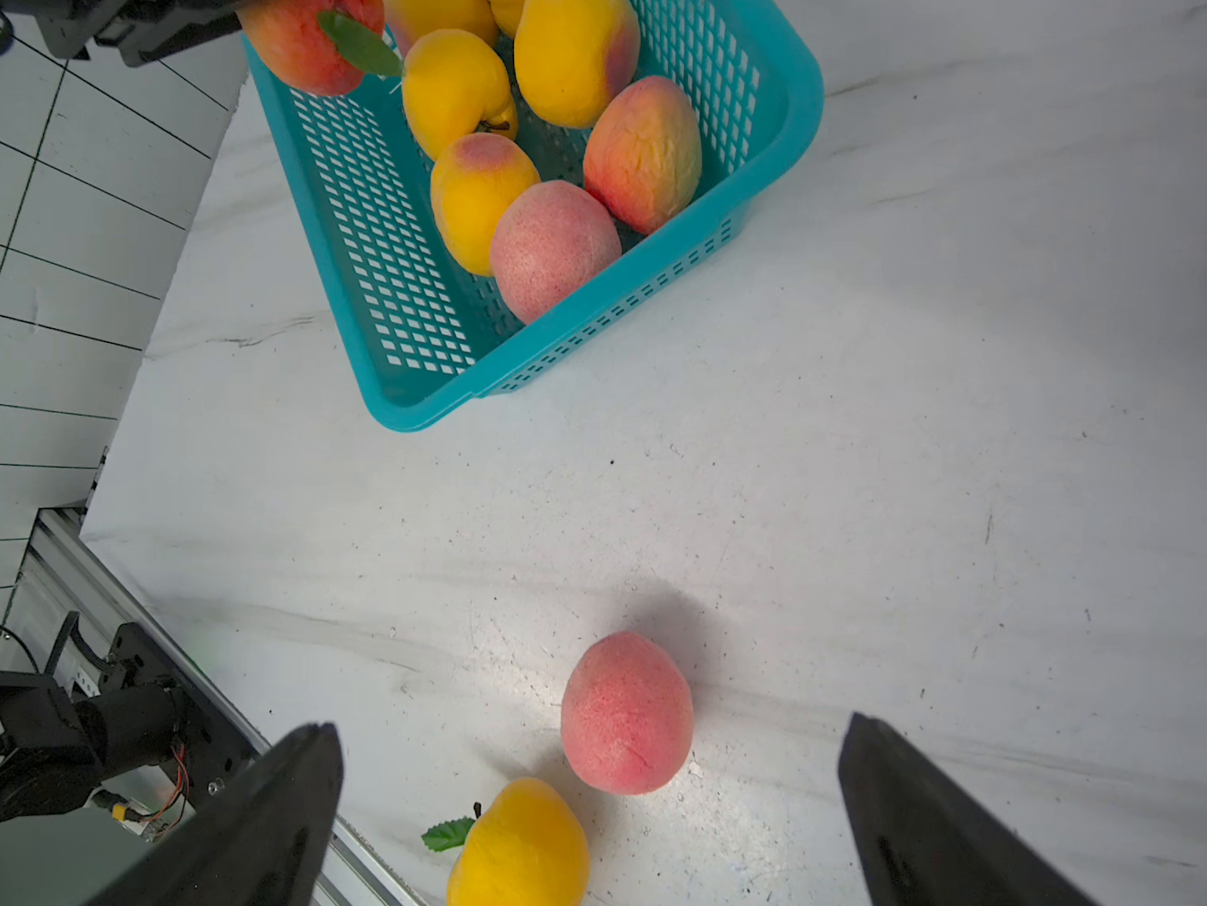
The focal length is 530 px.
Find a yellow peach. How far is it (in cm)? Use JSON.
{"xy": [519, 855], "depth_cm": 27.7}
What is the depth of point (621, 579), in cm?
33.5
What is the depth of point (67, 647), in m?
0.54
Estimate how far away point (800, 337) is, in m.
0.31
